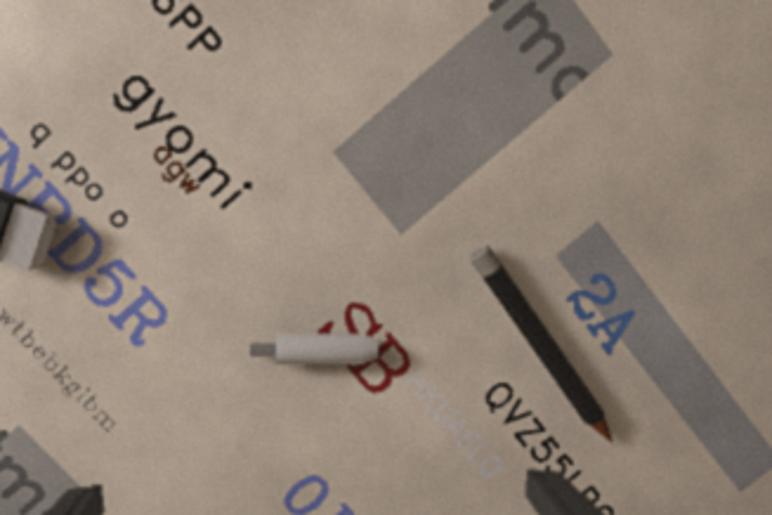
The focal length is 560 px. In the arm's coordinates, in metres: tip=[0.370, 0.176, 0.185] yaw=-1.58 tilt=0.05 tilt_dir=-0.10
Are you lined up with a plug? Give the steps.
Plug: pixel (317, 348)
Spot straight below the gripper: (312, 359)
Gap right in the picture ~ 0.002 m
Gap up in the picture ~ 0.004 m
Picture right, in the arm's axes = (cos(yaw), sin(yaw)) = (cos(-1.58), sin(-1.58)) = (-0.009, -1.000)
Picture up, in the arm's axes = (-sin(yaw), cos(yaw)) = (1.000, -0.009)
Move = gap right * picture right + gap up * picture up = 0.002 * (-0.009, -1.000) + 0.004 * (1.000, -0.009) = (0.004, -0.002) m
Target = tip + move = (0.370, 0.176) + (0.004, -0.002) = (0.374, 0.174) m
Length of the move = sqrt(0.004**2 + (-0.002)**2) = 0.004 m
Lined up (within 0.02 m)? 0.004 < 0.02, so yes
